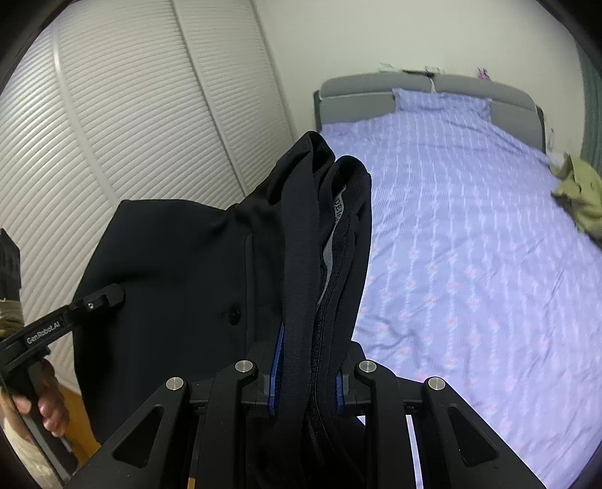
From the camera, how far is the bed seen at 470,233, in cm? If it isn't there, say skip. 50.1 centimeters
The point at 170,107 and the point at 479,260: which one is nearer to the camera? The point at 479,260
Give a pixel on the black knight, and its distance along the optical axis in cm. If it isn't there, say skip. skip
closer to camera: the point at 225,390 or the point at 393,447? The point at 393,447
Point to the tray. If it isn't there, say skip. skip
